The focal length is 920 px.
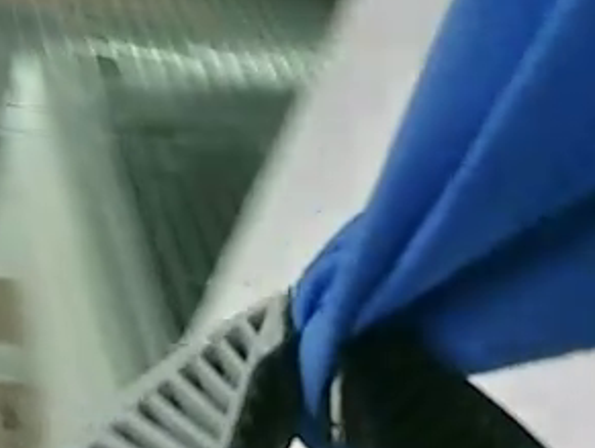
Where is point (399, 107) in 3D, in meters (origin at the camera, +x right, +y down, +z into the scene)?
(0.046, -0.052, 0.411)

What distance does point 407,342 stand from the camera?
0.121m

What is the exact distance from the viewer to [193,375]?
0.113m

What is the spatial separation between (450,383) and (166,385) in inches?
1.31

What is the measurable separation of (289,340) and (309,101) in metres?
0.367

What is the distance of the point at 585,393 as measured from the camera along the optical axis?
316 millimetres

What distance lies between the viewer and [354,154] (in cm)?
44.5

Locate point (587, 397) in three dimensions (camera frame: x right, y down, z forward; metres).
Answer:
(0.099, 0.059, 0.315)

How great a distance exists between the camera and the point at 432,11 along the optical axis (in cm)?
38.9

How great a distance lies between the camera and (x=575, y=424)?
320 mm

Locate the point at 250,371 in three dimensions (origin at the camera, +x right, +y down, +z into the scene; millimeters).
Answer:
(-6, 18, 114)

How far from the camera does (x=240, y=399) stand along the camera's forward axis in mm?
109

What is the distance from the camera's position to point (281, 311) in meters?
0.129

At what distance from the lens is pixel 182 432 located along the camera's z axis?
0.103 m
